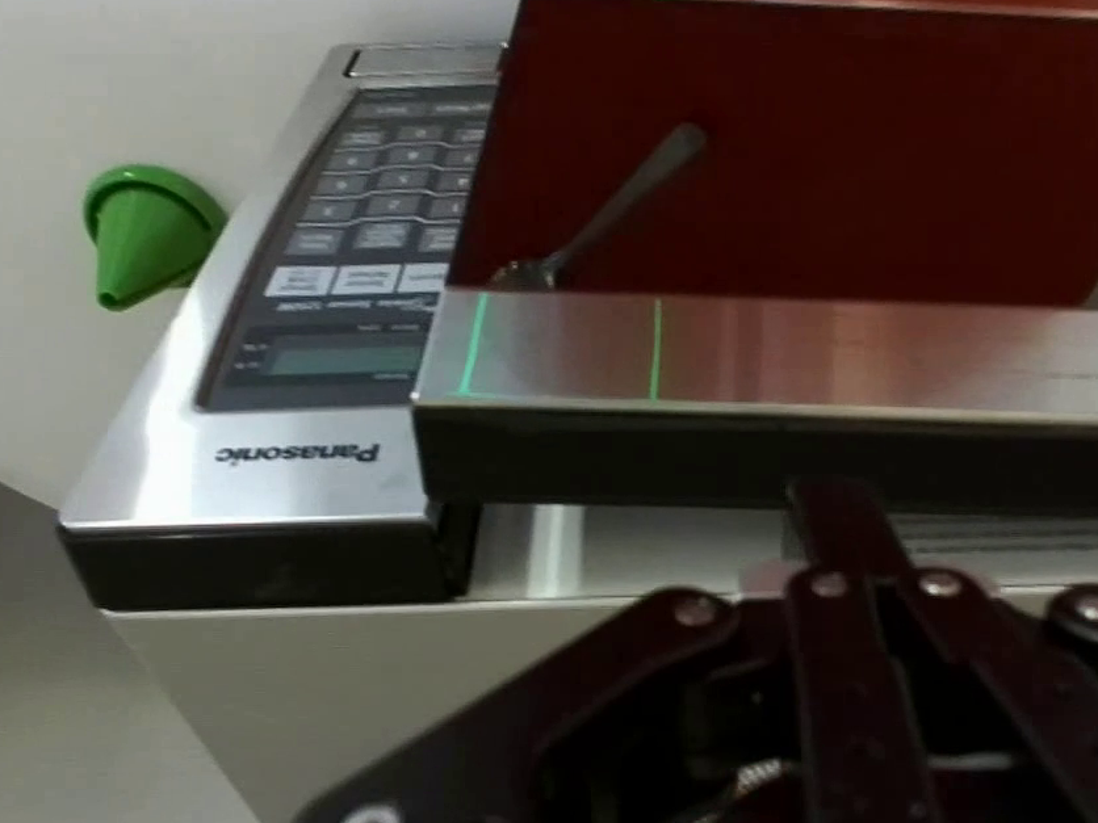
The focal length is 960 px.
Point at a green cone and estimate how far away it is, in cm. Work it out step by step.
Position in the image: (149, 238)
Opposite edges: (147, 164), (167, 289)
Size in the image = √((167 − 147)² + (289 − 164)²) = 127 px
Real size ≈ 6.4 cm
Depth = focal length × real size ÷ size in the image = 960 × 6.4 ÷ 127 = 48.4 cm
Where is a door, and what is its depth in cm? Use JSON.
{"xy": [956, 358], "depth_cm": 21.5}
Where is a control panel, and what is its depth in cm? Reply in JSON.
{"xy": [372, 198], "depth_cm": 32.5}
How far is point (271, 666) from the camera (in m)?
0.25
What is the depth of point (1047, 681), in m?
0.10
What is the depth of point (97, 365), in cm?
57.4
